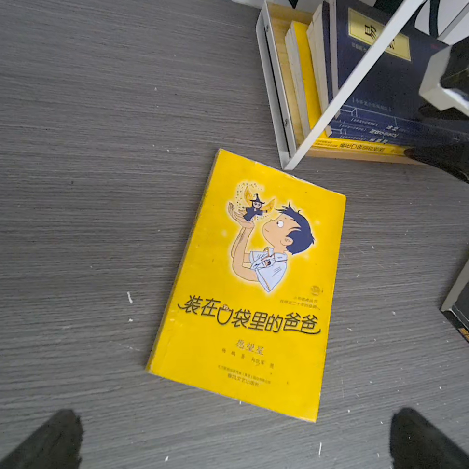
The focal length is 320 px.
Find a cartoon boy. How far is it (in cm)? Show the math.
Position in the image: (287, 231)
Opposite edges: (268, 292), (271, 219)
Apparent size = √((271 − 268)² + (292 − 219)²) = 73 px
True size ≈ 6.8 cm
Depth = focal length × true size / apparent size = 320 × 6.8 / 73 = 29.8 cm
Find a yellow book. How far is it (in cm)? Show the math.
Position in the image: (242, 336)
Opposite edges: (230, 397), (301, 180)
Apparent size = √((301 − 230)² + (397 − 180)²) = 228 px
True size ≈ 21.0 cm
Depth = focal length × true size / apparent size = 320 × 21.0 / 228 = 29.5 cm
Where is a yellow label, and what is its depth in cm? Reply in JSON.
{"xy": [364, 29], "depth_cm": 34.8}
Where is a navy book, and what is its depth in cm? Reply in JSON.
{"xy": [387, 101], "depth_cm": 34.6}
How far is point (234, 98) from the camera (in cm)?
38.4
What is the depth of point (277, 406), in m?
0.265
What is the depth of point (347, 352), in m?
0.320
